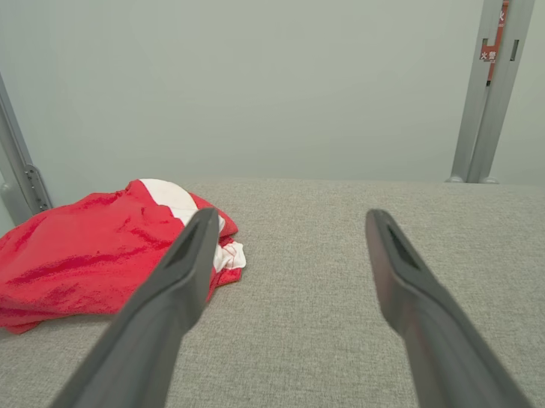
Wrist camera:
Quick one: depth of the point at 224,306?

27.2 cm

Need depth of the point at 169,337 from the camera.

7.3 cm

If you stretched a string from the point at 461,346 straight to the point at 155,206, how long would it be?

32.3 cm

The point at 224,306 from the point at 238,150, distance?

54.5 cm

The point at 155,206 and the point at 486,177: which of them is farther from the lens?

the point at 486,177

